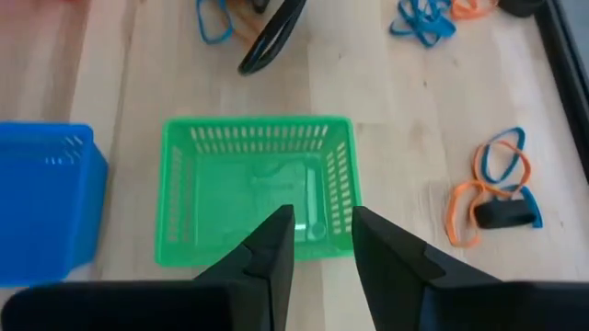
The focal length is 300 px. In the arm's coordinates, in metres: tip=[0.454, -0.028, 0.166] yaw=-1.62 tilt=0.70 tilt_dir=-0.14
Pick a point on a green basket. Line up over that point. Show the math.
Green basket: pixel (248, 165)
Going straight down, the gripper lands at: (291, 249)
Gap right in the picture ≈ -0.042 m
Gap up in the picture ≈ 0.077 m
Picture right, in the arm's axes = (cos(yaw), sin(yaw)) = (cos(-1.62), sin(-1.62)) = (-0.049, -0.999)
Picture up, in the arm's axes = (-sin(yaw), cos(yaw)) = (0.999, -0.049)
Move = gap right × picture right + gap up × picture up = -0.042 × (-0.049, -0.999) + 0.077 × (0.999, -0.049) = (0.079, 0.038) m
New position = tip + move = (0.454, -0.028) + (0.079, 0.038) = (0.533, 0.010) m
Length of the move = √(0.079² + 0.038²) = 0.088 m
Lined up before the move (within 0.02 m)? 0.088 ≥ 0.02, so no
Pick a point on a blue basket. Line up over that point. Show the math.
Blue basket: pixel (53, 166)
Going straight down, the gripper lands at: (291, 249)
Gap right in the picture ≈ -0.214 m
Gap up in the picture ≈ 0.068 m
Picture right, in the arm's axes = (cos(yaw), sin(yaw)) = (cos(-1.62), sin(-1.62)) = (-0.049, -0.999)
Picture up, in the arm's axes = (-sin(yaw), cos(yaw)) = (0.999, -0.049)
Move = gap right × picture right + gap up × picture up = -0.214 × (-0.049, -0.999) + 0.068 × (0.999, -0.049) = (0.078, 0.210) m
New position = tip + move = (0.454, -0.028) + (0.078, 0.210) = (0.532, 0.182) m
Length of the move = √(0.078² + 0.210²) = 0.224 m
Lined up before the move (within 0.02 m)? 0.224 ≥ 0.02, so no
